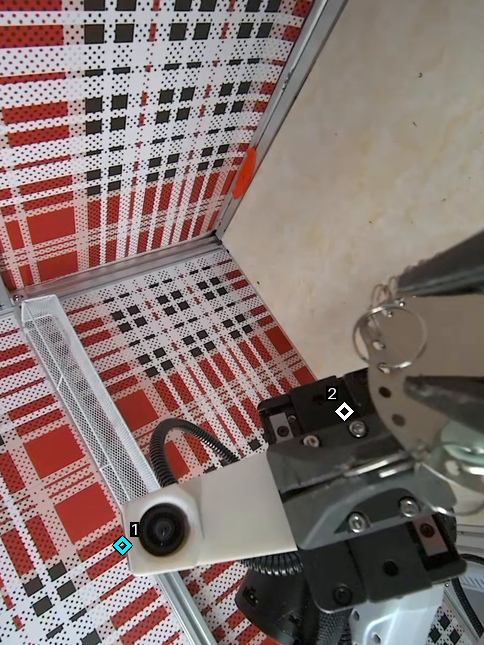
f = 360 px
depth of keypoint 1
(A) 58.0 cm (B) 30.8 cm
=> A
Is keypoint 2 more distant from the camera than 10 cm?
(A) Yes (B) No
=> A
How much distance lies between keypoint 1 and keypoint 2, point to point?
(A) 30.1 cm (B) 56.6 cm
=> B
